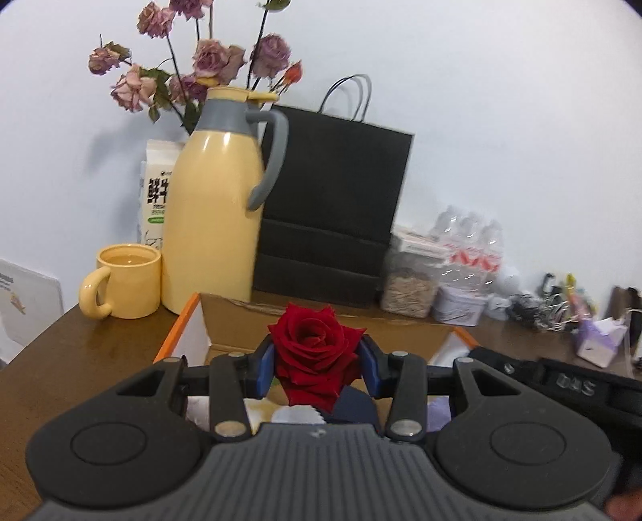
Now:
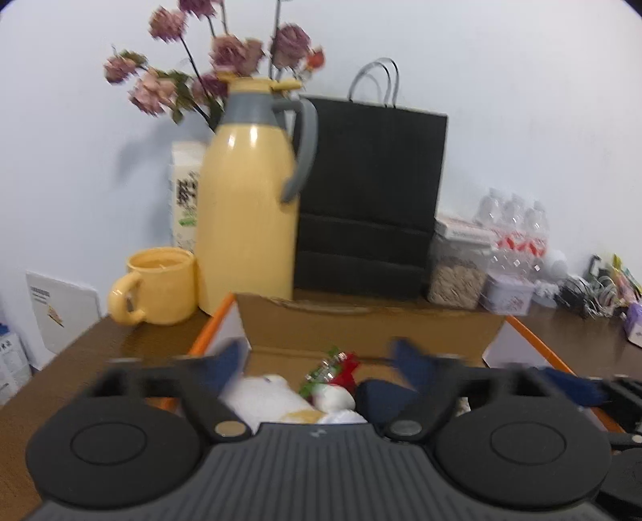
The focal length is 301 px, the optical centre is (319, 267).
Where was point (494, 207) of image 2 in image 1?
[451, 223]
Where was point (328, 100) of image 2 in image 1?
[300, 110]
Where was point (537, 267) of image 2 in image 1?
[489, 282]
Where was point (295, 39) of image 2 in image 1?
[276, 50]
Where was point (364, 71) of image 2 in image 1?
[338, 85]
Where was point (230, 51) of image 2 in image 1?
[213, 56]
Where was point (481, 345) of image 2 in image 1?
[429, 353]
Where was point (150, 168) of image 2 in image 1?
[121, 162]
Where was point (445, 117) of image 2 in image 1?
[411, 135]
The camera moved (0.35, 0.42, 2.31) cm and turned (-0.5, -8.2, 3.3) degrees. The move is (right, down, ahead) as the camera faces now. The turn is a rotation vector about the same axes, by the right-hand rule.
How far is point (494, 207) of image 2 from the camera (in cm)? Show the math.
Match in image 1: (451, 223)
Lens distortion: too large to triangulate
Estimated depth: about 54.0 cm
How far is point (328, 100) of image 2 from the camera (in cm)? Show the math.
Match in image 1: (300, 110)
Lens distortion: too large to triangulate
Estimated depth: about 43.7 cm
